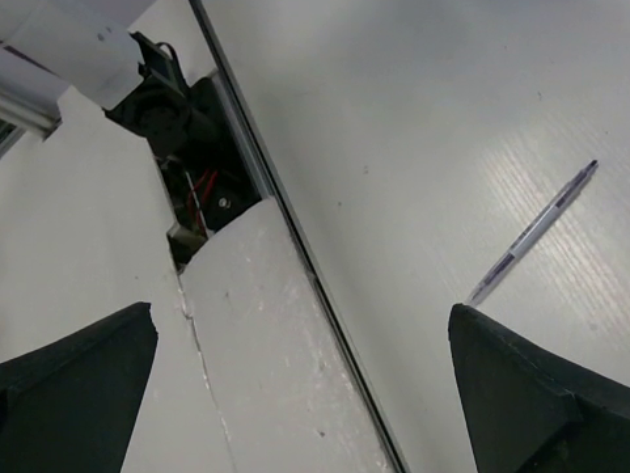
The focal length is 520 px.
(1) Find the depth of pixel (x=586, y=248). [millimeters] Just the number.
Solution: 371
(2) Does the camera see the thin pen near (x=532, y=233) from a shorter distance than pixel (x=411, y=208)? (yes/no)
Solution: Yes
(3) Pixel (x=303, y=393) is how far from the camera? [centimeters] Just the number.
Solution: 45.4
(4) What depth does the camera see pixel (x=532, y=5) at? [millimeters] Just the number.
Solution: 446
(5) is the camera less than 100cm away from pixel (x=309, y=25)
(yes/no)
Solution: Yes
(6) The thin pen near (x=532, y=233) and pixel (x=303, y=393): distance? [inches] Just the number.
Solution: 9.3
